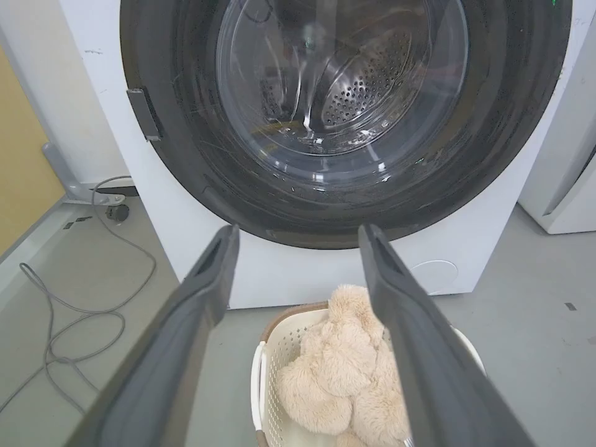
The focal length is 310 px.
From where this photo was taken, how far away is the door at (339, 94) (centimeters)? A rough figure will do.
42 cm.
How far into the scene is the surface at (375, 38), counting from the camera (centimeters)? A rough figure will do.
37 cm.
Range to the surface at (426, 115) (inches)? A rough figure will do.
17 in.
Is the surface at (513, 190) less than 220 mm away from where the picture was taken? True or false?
False.
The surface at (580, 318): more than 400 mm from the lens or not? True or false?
True.
